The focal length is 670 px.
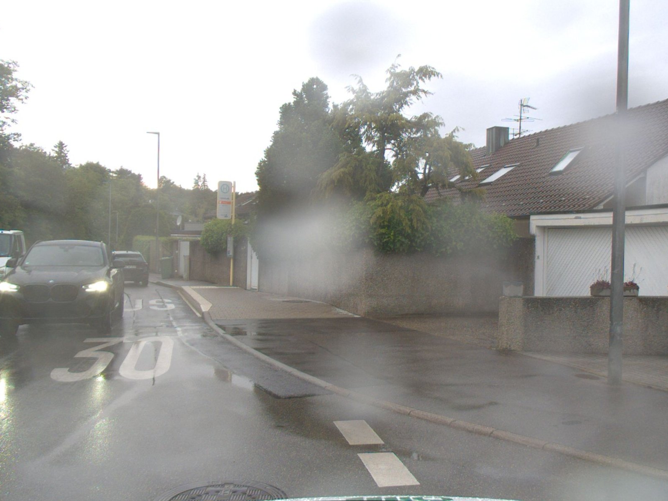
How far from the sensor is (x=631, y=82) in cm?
758

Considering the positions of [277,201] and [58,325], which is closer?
[58,325]

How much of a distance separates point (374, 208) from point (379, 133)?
2.10 metres

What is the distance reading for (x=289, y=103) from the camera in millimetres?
19157

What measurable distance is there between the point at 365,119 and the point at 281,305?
15.3 feet

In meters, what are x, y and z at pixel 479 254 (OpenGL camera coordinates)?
(3.44, -0.09, -15.82)

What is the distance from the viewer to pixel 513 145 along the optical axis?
29.9 metres

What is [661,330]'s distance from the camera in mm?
10964

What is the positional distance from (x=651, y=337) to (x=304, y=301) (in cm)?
891

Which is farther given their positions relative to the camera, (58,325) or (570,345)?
(58,325)

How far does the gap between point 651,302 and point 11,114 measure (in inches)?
1203

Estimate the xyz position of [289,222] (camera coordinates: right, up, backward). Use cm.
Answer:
(-120, 72, -1833)

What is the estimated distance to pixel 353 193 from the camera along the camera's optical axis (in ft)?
55.1

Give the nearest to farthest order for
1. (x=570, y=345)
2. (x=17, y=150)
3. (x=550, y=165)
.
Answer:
(x=570, y=345), (x=550, y=165), (x=17, y=150)

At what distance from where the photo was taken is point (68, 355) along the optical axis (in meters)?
11.9

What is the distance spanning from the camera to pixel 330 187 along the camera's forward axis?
1548 centimetres

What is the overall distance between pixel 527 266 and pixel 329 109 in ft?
23.3

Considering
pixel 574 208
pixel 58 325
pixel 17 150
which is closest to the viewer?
pixel 58 325

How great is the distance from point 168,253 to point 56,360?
99.2 ft

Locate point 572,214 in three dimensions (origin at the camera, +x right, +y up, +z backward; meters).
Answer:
(5.42, 0.79, -15.11)

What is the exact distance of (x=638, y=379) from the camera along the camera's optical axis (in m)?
7.86

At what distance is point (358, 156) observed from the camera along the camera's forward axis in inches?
628

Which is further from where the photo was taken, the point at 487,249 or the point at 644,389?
the point at 487,249
